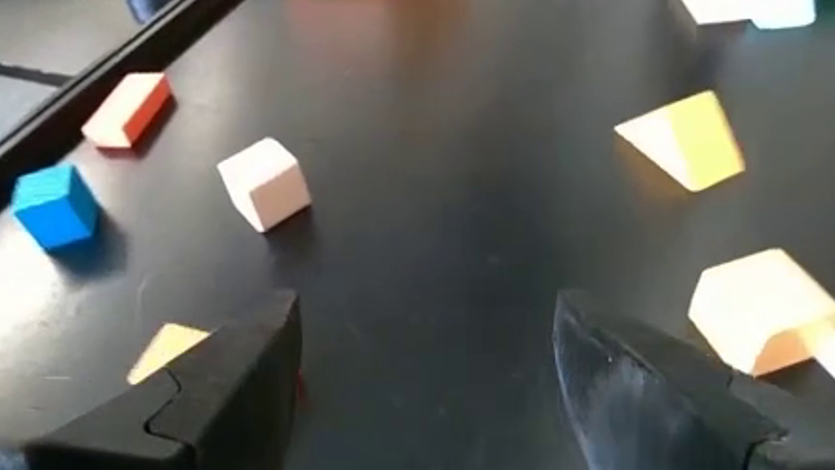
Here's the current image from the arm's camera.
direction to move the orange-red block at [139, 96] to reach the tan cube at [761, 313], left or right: right
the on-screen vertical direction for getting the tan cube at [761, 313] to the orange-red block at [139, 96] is up
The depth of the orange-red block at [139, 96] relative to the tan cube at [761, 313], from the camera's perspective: farther.
